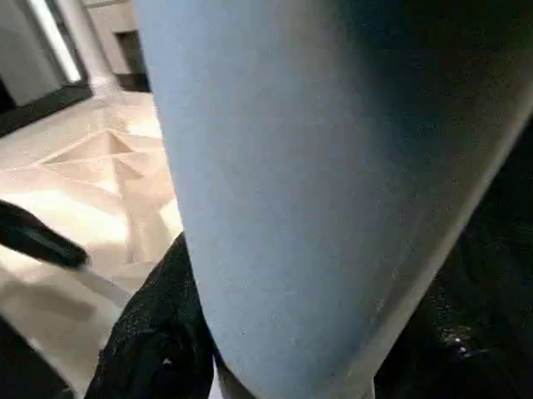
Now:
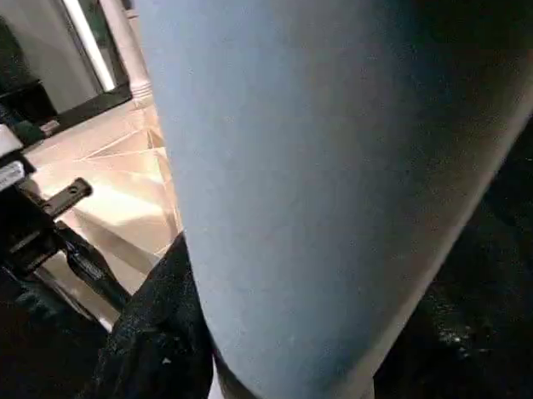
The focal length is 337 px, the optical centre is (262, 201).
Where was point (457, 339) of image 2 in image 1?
on the gripper
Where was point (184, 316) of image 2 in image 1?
on the gripper
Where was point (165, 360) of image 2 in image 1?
on the gripper
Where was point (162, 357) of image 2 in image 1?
on the gripper
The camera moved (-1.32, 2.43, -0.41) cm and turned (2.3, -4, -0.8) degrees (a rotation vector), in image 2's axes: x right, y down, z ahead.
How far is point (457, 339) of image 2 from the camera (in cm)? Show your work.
Same point in image 1: it moves with the camera, so can't triangulate
Depth ≈ 6.8 cm
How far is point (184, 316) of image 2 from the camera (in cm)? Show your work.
Same point in image 1: it moves with the camera, so can't triangulate
Depth ≈ 7.3 cm
